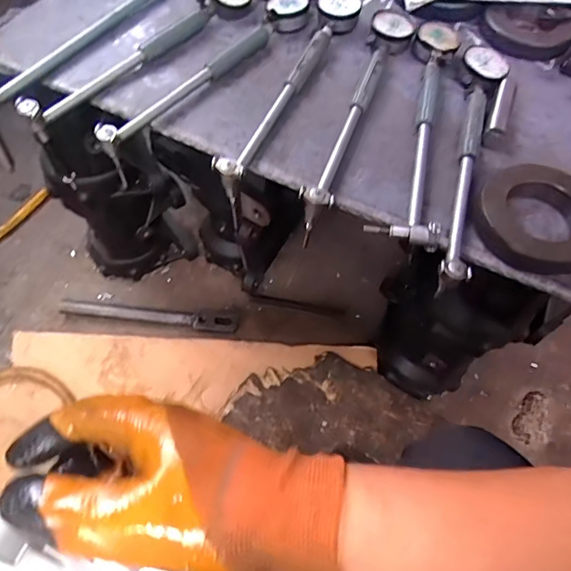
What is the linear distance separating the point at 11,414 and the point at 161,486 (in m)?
0.761

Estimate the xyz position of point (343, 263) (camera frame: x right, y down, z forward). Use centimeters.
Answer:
(11.9, -4.4, 97.9)

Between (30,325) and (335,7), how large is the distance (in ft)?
2.475

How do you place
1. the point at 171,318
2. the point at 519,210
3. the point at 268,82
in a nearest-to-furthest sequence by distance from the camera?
the point at 519,210
the point at 268,82
the point at 171,318

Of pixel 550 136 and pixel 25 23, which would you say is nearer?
pixel 550 136

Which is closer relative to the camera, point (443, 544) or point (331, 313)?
point (443, 544)

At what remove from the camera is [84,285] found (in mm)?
966

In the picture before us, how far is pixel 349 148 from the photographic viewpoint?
0.509 m

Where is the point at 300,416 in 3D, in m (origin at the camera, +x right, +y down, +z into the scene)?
(0.027, 0.232, 0.838)

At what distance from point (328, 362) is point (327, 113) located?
47.9 cm

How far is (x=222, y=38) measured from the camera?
0.615 m

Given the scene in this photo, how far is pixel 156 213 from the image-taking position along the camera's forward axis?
33.95 inches

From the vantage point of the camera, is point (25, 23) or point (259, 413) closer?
point (25, 23)

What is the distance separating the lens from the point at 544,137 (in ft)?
1.748

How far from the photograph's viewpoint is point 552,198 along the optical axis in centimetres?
47.4

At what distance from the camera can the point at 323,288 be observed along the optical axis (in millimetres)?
1049

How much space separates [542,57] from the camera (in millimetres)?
602

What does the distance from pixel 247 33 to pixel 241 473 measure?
0.561 m

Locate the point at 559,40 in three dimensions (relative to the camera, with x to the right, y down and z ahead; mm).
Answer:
(346, -309, 600)

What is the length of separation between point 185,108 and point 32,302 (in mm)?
606

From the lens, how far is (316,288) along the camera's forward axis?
1.055 m

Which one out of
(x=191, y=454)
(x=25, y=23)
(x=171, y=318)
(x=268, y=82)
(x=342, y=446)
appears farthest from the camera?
(x=171, y=318)

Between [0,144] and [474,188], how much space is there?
0.539 meters
